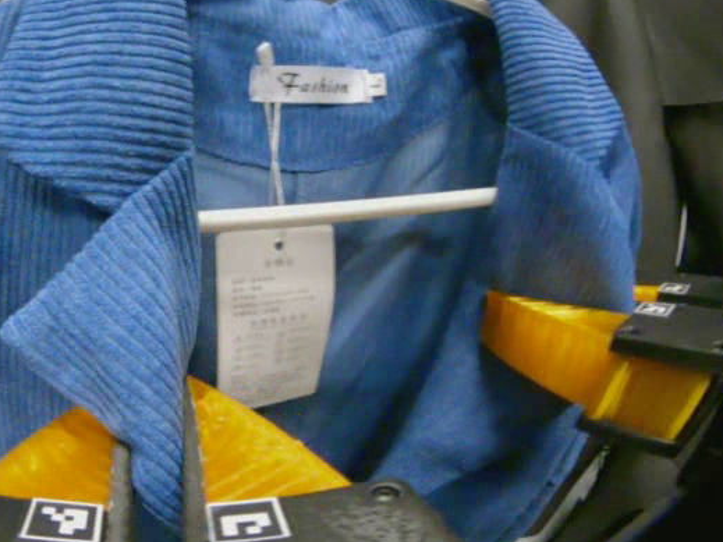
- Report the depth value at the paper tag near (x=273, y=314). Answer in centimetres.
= 15.2
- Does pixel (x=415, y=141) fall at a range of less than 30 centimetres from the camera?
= yes
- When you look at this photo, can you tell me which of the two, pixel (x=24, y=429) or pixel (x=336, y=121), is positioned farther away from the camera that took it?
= pixel (x=336, y=121)
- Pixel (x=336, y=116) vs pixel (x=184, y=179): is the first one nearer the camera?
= no
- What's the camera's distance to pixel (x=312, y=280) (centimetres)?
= 15.5
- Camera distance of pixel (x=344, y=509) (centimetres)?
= 7.1
